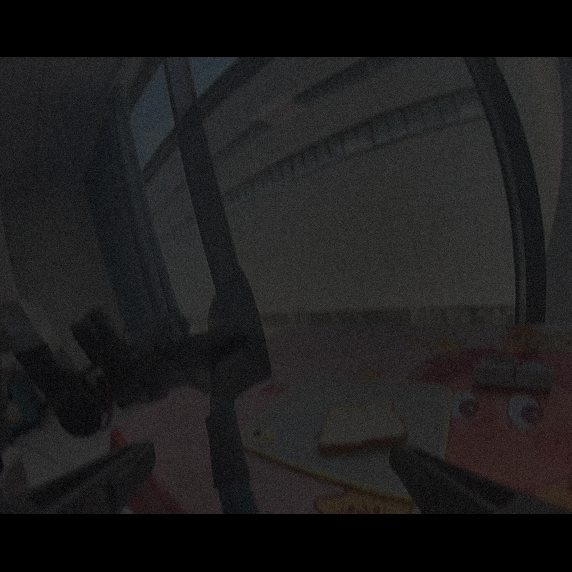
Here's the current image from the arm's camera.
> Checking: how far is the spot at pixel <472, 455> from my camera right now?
~18.3 centimeters
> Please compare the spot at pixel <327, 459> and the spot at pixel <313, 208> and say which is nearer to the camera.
the spot at pixel <327, 459>
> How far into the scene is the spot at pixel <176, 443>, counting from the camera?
~31.1 centimeters
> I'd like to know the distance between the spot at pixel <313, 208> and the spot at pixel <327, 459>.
~104.4 centimeters
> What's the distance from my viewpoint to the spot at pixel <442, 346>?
~42.2 centimeters
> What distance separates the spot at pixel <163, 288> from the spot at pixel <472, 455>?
~198.0 centimeters
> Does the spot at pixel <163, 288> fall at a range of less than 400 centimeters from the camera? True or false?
true
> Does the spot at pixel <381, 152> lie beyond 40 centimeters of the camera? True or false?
true
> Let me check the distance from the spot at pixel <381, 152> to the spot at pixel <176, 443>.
~107.3 centimeters
